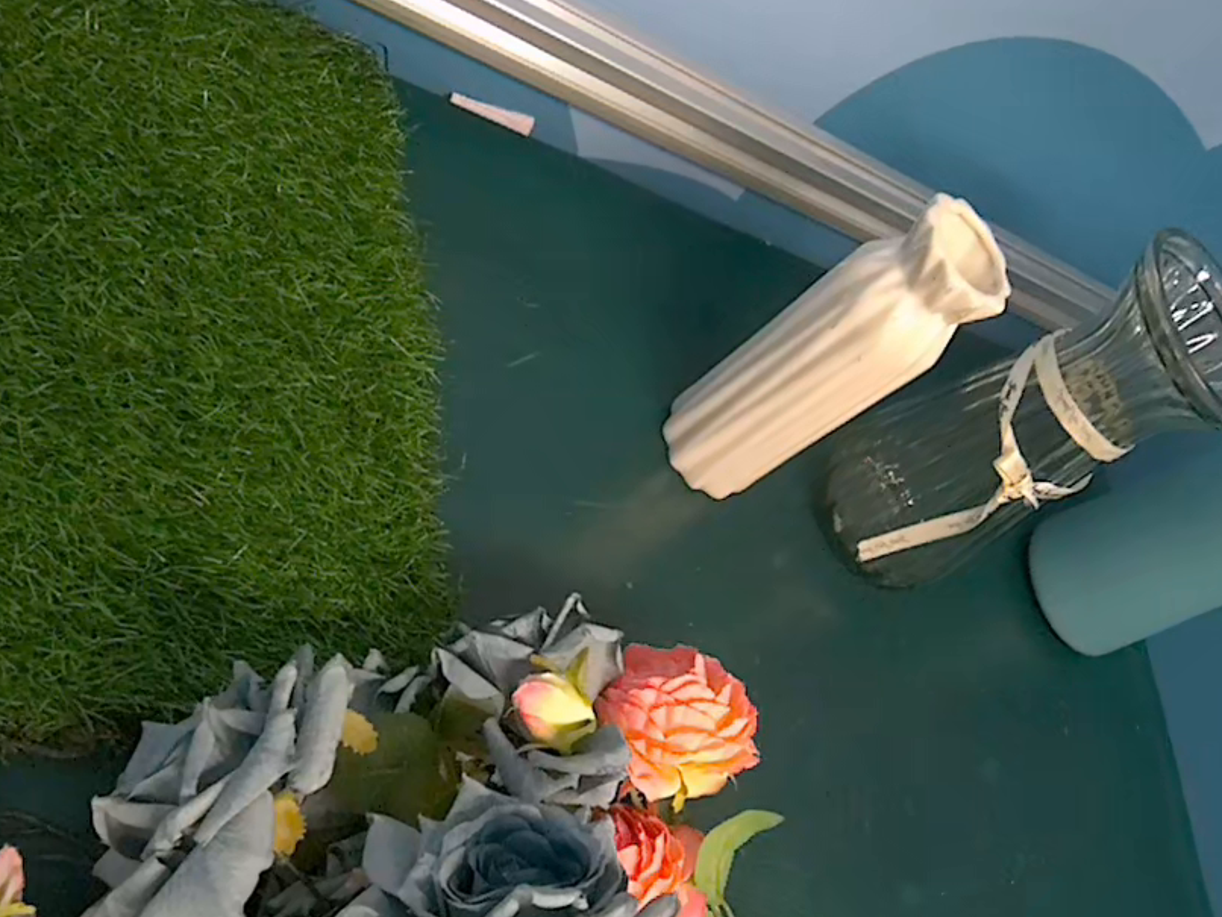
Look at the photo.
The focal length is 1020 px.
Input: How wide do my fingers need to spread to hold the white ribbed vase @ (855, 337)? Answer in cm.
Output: Approximately 5.6 centimeters.
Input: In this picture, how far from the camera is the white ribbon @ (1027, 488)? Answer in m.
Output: Approximately 0.509 meters.
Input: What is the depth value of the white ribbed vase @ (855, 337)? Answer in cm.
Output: Approximately 44.2 centimeters.
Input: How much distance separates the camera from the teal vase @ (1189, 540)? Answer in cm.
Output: Approximately 62.3 centimeters.
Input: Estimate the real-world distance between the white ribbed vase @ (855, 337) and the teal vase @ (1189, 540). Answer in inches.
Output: Approximately 12.4 inches.
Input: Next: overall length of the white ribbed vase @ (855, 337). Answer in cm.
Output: Approximately 17.8 centimeters.
